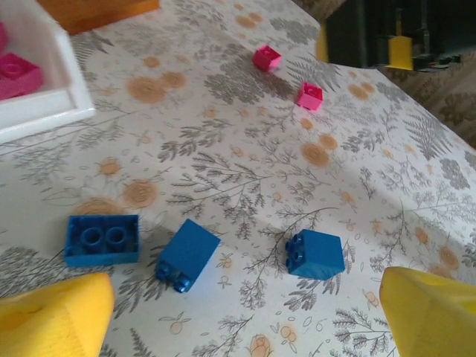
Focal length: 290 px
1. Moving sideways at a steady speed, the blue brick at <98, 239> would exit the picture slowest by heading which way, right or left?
right
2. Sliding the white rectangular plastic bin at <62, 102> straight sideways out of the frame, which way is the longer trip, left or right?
right
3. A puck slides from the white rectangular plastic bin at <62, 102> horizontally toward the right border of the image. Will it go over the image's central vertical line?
yes
